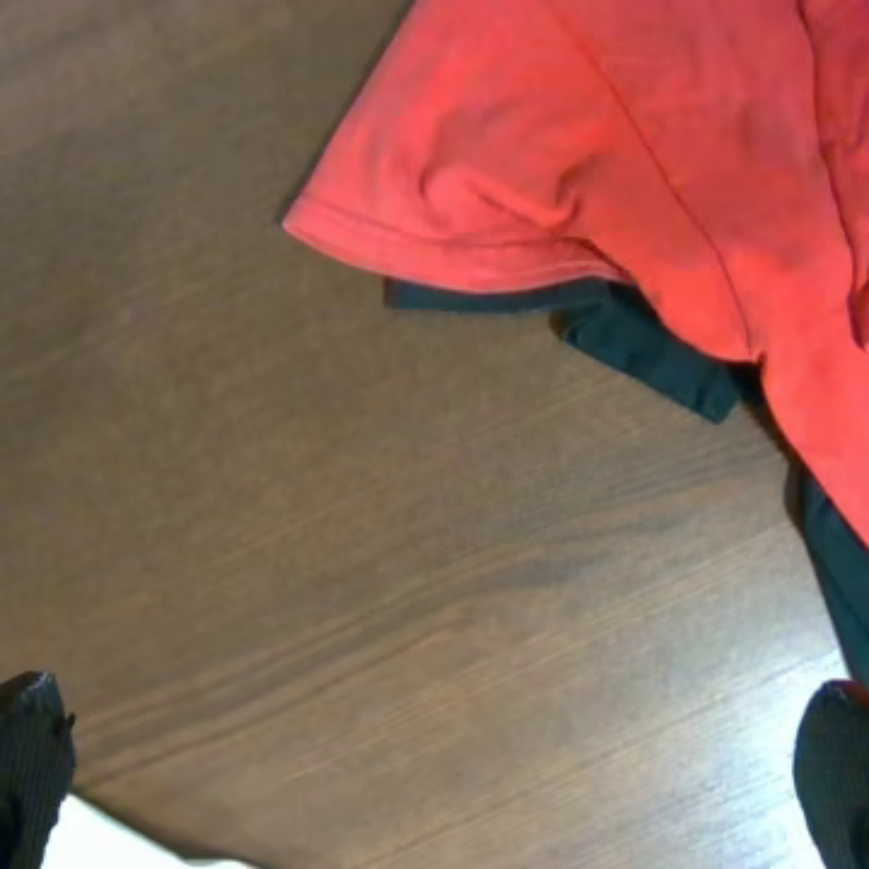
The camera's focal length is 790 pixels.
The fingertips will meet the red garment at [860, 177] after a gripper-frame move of 18 cm right, 3 cm up and 27 cm forward.
